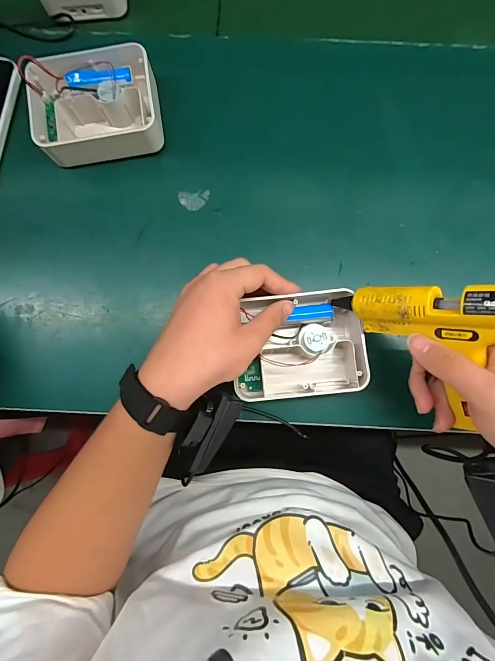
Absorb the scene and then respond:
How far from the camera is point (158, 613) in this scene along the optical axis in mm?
268

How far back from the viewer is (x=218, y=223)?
0.372 meters

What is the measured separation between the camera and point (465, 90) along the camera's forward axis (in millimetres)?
385

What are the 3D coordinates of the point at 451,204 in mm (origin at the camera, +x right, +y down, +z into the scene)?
(227, -140, 370)

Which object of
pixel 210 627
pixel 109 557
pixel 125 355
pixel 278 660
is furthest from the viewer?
pixel 125 355

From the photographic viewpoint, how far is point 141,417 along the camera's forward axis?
0.826 feet

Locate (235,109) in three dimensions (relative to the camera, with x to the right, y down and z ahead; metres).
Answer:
(-0.014, -0.252, 0.380)

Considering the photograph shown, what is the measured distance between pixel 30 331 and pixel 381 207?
1.343 ft

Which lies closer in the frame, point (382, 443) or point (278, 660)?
point (278, 660)

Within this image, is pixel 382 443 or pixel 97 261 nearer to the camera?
pixel 97 261

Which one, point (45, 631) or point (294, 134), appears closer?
point (45, 631)

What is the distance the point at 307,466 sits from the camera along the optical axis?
0.580 m

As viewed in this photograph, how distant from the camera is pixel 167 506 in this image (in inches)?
16.88

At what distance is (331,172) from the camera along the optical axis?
1.234 ft

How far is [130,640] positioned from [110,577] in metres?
0.069

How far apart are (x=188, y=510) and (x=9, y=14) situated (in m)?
0.683

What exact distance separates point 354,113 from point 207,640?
1.631 ft

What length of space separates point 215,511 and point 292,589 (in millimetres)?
116

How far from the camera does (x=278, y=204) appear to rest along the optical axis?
1.244 feet

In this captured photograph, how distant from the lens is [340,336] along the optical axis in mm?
351

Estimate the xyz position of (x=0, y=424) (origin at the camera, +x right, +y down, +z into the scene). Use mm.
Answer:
(-405, 154, 545)

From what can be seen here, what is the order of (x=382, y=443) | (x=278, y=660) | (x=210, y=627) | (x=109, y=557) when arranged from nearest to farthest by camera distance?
(x=278, y=660)
(x=210, y=627)
(x=109, y=557)
(x=382, y=443)

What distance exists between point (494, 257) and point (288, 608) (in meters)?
0.396
